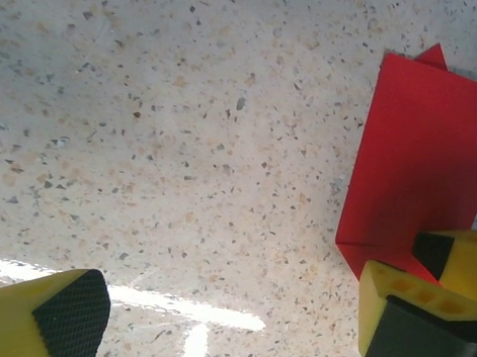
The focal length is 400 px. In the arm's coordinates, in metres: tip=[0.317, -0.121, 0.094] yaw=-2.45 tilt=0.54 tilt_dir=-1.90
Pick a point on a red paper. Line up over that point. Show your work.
Red paper: pixel (436, 123)
Going straight down, the gripper lands at: (206, 191)
Error right in the image ≈ 0.127 m
Error up in the image ≈ 0.021 m
Image right, in the arm's axes = (cos(yaw), sin(yaw)) = (cos(-2.45), sin(-2.45)) = (-0.770, -0.638)
Image up, in the arm's axes = (-sin(yaw), cos(yaw)) = (0.638, -0.770)
Move = error right * image right + error up * image up = 0.127 * (-0.770, -0.638) + 0.021 * (0.638, -0.770) = (-0.084, -0.097) m
Target = tip + move = (0.317, -0.121) + (-0.084, -0.097) = (0.233, -0.218) m
Length of the move = sqrt((-0.084)^2 + (-0.097)^2) = 0.128 m
Lined up already (within 0.02 m)? 0.128 >= 0.02, so no
